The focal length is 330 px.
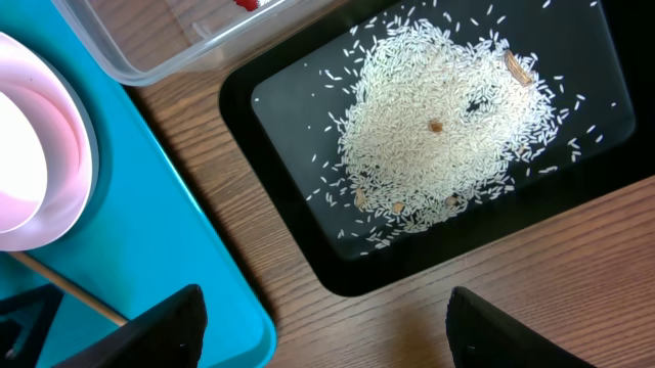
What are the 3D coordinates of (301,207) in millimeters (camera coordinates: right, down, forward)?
(-19, 20, 280)

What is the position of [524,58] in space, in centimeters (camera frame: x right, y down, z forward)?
(14.5, -9.0, 23.9)

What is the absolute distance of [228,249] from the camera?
30.1cm

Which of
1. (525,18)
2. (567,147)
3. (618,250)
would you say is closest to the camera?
(525,18)

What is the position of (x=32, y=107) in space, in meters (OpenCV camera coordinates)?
(-0.204, -0.052, 0.230)

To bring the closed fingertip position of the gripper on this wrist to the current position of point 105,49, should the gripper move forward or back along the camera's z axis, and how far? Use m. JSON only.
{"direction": "forward", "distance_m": 0.071}

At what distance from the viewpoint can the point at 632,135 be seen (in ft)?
0.820

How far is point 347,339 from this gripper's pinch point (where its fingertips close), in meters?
0.256

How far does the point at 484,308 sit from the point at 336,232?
0.212 meters

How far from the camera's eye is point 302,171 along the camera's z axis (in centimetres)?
27.4

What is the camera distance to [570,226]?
0.895 ft

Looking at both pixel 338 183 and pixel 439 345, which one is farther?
pixel 439 345

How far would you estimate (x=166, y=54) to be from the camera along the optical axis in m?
0.257

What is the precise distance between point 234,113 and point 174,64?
0.312 ft

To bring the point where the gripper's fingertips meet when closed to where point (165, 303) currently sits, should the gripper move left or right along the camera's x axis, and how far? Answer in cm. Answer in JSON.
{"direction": "left", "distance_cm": 3.8}

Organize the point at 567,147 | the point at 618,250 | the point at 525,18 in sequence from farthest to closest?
the point at 618,250 → the point at 567,147 → the point at 525,18

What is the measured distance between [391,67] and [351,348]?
0.852 ft

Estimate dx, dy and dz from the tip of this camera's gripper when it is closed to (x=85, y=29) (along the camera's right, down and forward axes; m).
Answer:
(-0.117, -0.110, 0.066)

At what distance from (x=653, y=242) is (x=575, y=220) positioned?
68 millimetres

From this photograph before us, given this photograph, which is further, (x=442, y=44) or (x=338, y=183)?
(x=338, y=183)

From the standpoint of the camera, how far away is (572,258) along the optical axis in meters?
0.281

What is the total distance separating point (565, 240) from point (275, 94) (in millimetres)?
268

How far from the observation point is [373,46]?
0.243 m

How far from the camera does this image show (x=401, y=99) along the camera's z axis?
25.2cm

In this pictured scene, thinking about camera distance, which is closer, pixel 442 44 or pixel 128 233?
pixel 442 44

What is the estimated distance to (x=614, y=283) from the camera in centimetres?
28.6

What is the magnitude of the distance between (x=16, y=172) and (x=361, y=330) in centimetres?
33.7
